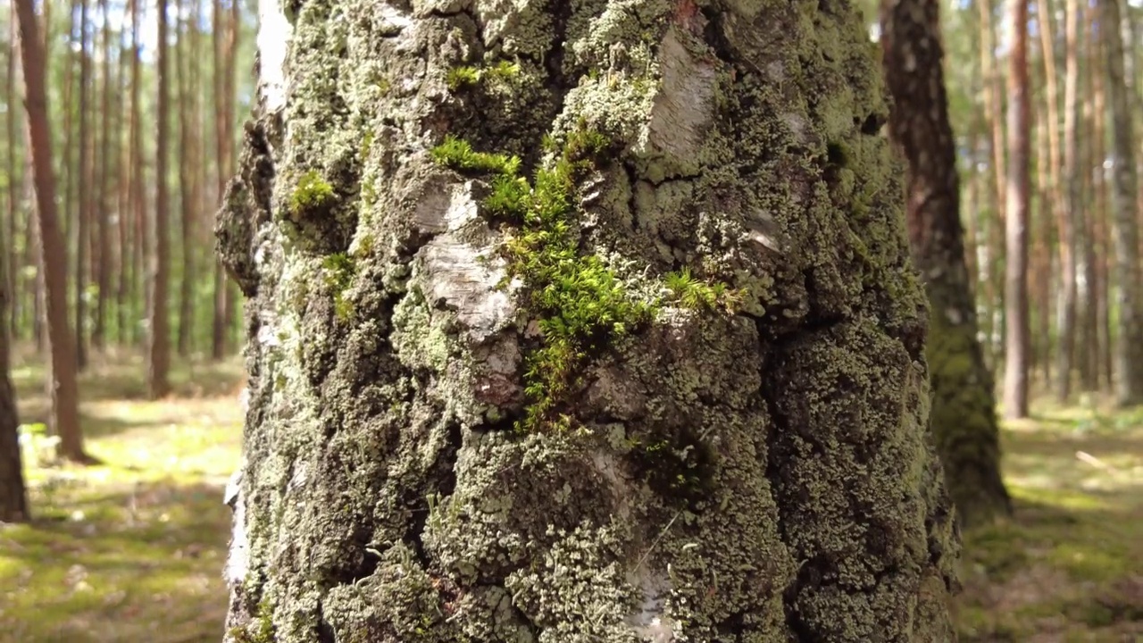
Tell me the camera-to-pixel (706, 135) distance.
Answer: Approx. 46.0 cm
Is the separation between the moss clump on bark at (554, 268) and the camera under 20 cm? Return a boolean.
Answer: False
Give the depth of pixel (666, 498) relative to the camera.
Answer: Approx. 42.0 cm
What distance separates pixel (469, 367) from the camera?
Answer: Approx. 42.5 cm
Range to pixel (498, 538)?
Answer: Approx. 41.7 cm
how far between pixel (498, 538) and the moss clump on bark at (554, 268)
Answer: Approx. 12.3 cm
